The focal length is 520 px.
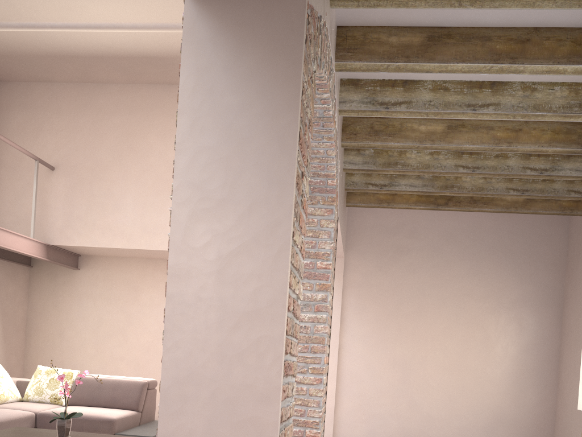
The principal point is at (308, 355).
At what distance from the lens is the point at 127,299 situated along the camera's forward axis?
279 inches

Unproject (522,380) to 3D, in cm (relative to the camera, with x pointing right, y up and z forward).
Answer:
(246, -28, 592)

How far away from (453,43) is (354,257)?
11.2ft

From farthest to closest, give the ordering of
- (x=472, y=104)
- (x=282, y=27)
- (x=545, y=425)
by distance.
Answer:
(x=545, y=425)
(x=472, y=104)
(x=282, y=27)

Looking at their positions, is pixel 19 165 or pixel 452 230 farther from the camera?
pixel 19 165

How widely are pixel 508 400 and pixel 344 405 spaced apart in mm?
1898

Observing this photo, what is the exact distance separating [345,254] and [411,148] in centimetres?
228

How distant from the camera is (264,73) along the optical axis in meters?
1.60

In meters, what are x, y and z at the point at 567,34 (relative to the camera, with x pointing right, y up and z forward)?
(1.35, 1.67, 2.68)

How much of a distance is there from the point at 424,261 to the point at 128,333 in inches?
159

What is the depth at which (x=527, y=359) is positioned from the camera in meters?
5.92

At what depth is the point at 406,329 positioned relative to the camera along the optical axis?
6047 mm

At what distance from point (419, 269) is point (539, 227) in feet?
4.71

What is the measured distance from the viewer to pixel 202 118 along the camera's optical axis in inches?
63.7

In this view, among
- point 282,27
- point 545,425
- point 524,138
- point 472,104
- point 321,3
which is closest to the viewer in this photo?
point 282,27

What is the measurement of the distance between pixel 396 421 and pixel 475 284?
1831 millimetres

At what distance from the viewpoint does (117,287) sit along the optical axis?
23.3 ft

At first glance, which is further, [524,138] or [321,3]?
[524,138]

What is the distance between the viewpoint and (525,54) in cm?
270

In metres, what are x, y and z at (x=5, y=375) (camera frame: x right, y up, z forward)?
(-3.12, -0.19, 5.31)

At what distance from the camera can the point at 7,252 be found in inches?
264

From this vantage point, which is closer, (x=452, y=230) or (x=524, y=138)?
(x=524, y=138)

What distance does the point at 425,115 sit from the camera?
334 centimetres
